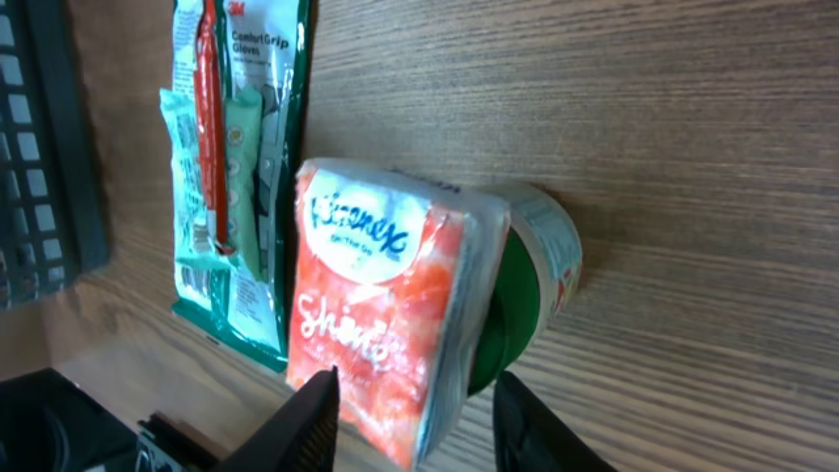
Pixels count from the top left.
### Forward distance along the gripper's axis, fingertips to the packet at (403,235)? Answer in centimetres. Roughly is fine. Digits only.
2

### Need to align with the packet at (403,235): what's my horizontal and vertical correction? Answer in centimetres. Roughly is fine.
left by 0, then up by 3

